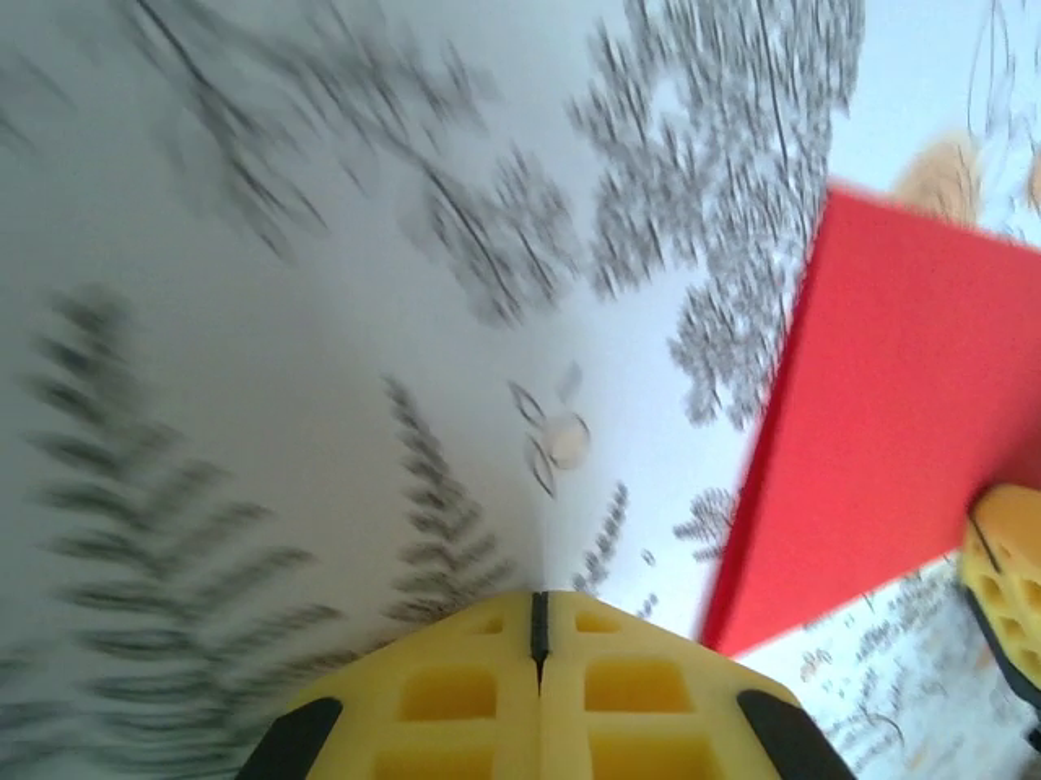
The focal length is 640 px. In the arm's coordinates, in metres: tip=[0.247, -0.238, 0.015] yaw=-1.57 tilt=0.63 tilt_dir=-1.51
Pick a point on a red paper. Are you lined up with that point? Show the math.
Red paper: at (905, 402)
Where the gripper would land if lowered straight down: (529, 614)
Error right in the image ≈ 0.108 m
Error up in the image ≈ 0.006 m
Image right, in the arm's axes = (cos(yaw), sin(yaw)) = (cos(-1.57), sin(-1.57)) = (0.001, -1.000)
Image up, in the arm's axes = (-sin(yaw), cos(yaw)) = (1.000, 0.001)
Move = error right * image right + error up * image up = 0.108 * (0.001, -1.000) + 0.006 * (1.000, 0.001) = (0.006, -0.108) m
Goal = tip + move = (0.247, -0.238) + (0.006, -0.108) = (0.253, -0.346) m
Length of the move = sqrt(0.006^2 + (-0.108)^2) = 0.108 m
Lined up (within 0.02 m)? 0.108 >= 0.02, so no
